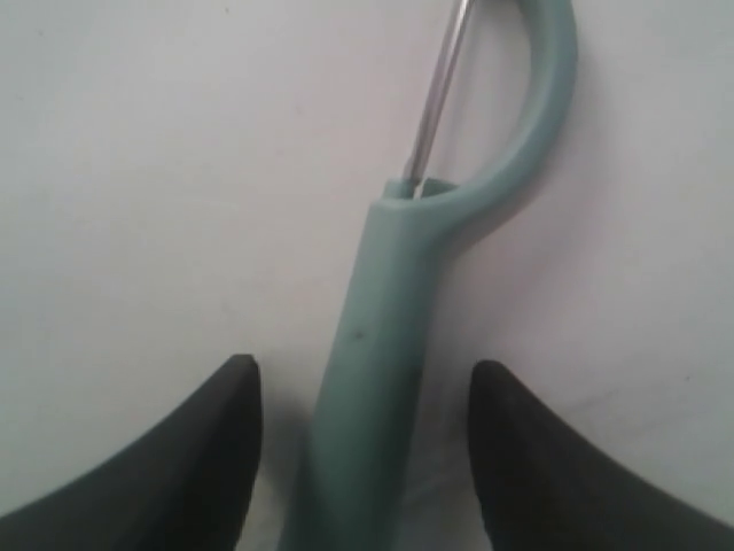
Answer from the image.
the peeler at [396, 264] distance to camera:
11.2 cm
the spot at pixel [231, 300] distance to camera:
12.4 cm
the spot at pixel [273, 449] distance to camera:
12.0 cm
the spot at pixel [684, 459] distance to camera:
12.4 cm
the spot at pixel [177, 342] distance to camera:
12.5 cm
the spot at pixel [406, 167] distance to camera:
12.2 cm
